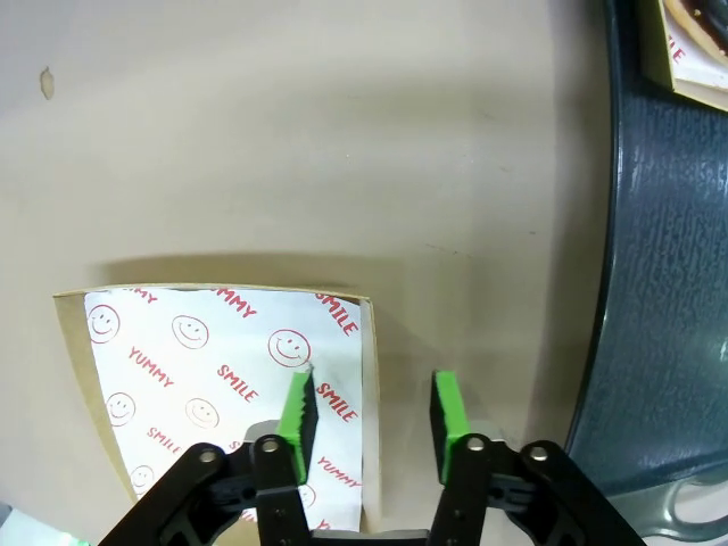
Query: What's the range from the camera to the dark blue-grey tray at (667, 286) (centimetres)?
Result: 13.8 centimetres.
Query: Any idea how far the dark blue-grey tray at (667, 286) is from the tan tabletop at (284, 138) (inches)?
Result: They're about 6.4 inches apart.
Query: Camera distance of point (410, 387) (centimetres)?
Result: The camera is 16.8 centimetres from point (410, 387).
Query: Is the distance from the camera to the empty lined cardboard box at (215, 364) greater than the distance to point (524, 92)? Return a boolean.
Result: True
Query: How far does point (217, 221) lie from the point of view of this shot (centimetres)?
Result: 15.0 centimetres, roughly.
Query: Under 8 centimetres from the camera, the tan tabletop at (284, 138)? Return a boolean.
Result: False
